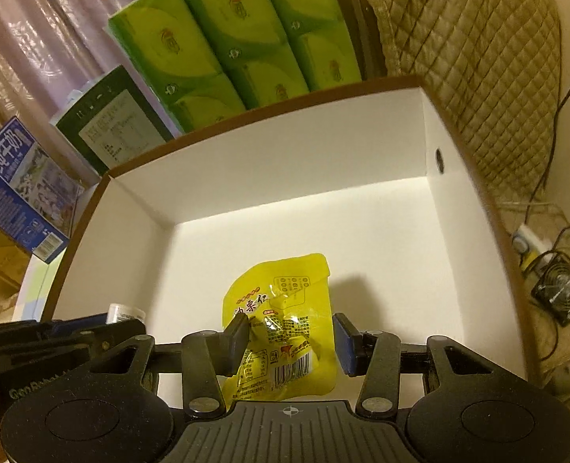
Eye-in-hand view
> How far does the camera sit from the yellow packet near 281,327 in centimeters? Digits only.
12.6
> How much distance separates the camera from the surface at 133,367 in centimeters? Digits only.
6.5
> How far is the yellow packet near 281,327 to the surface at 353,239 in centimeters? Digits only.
16.1
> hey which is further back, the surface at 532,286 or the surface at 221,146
surface at 532,286
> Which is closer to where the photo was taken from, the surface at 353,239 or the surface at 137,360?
surface at 137,360
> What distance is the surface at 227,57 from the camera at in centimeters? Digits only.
28.9
